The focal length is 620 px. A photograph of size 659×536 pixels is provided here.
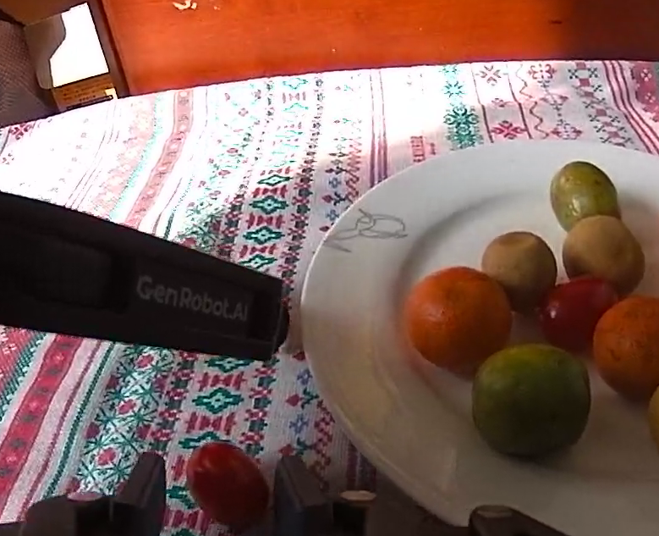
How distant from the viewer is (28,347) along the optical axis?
229 mm

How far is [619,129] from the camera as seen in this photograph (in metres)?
0.311

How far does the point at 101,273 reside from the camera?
9.8 cm

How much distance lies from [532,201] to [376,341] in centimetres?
10.7

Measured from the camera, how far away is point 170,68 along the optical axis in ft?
1.315

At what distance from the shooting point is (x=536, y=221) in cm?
24.6

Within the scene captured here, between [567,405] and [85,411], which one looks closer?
[567,405]

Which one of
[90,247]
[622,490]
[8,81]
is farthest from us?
[8,81]

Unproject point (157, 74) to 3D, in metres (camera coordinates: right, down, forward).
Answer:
(-0.113, -0.134, 0.404)

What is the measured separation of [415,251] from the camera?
0.235m

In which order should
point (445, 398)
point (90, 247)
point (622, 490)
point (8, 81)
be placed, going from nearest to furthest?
point (90, 247), point (622, 490), point (445, 398), point (8, 81)

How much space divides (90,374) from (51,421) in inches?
0.92

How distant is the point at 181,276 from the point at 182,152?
0.812ft

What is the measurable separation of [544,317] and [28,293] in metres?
0.150

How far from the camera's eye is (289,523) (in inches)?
4.00

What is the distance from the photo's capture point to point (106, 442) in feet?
0.611

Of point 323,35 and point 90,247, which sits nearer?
point 90,247

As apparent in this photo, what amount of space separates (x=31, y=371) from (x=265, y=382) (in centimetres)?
9.3

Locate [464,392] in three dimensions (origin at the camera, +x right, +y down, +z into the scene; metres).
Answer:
(0.040, 0.035, 0.180)

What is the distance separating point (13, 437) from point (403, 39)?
1.011 ft

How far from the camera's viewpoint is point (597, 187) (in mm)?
221

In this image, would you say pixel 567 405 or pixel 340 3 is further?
pixel 340 3

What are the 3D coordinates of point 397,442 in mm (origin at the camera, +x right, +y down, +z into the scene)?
(19, 45, 161)
